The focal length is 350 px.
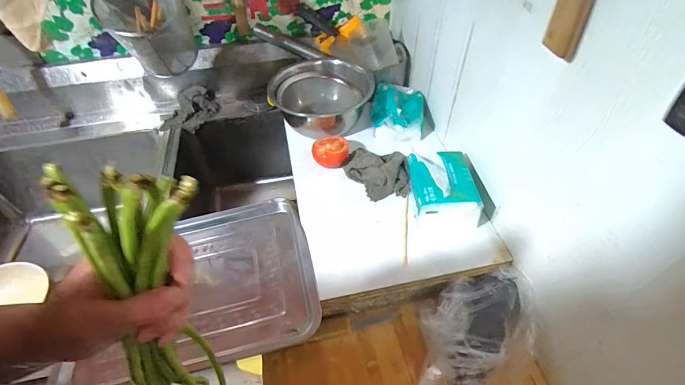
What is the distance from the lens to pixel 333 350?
20.44 inches

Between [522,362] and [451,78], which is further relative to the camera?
[451,78]

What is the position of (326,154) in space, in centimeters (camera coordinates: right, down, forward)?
(-3.0, -6.9, 63.2)

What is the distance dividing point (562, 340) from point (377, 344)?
24.0 centimetres

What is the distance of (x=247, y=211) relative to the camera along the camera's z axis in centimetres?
60.8

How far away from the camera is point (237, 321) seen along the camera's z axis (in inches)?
19.11

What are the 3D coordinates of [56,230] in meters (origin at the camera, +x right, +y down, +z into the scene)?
(-0.759, 0.102, 0.932)

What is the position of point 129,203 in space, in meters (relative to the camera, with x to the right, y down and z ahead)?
(-0.118, 0.006, 0.194)

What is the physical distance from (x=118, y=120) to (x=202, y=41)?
0.919 feet

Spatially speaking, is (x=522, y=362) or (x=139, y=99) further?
(x=139, y=99)

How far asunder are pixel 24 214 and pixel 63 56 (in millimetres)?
425

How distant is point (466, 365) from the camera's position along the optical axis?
1.483ft

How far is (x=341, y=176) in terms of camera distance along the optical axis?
644 millimetres

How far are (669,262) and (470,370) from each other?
25.3 cm

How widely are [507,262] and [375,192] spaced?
0.770 feet

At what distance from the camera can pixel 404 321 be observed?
1.790 feet

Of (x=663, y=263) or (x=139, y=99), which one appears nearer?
(x=663, y=263)

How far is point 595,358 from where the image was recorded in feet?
1.283

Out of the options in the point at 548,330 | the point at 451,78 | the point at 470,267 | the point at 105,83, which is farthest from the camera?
the point at 105,83

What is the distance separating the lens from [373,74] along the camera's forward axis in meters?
0.749

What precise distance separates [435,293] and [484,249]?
10.0cm

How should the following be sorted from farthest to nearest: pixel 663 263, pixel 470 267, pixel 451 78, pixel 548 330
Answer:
pixel 451 78 > pixel 470 267 > pixel 548 330 > pixel 663 263

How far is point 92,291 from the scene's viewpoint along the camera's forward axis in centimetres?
21.5
